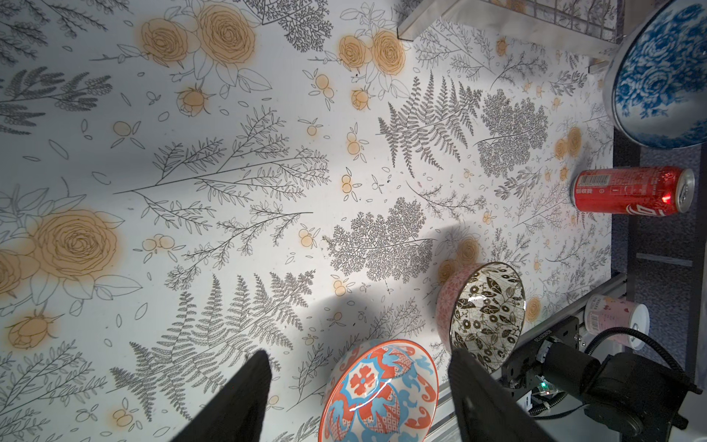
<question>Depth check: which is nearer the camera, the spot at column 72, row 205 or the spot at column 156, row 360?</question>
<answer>the spot at column 72, row 205</answer>
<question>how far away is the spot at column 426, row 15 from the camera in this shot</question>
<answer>8.8 inches</answer>
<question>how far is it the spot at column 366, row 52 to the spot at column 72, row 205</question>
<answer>10.0 inches</answer>
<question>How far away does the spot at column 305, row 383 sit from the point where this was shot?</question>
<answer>9.5 inches</answer>
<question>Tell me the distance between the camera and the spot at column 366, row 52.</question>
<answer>9.5 inches</answer>
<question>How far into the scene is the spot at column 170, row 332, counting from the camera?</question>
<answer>7.5 inches</answer>
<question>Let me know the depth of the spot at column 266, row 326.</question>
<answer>8.7 inches</answer>
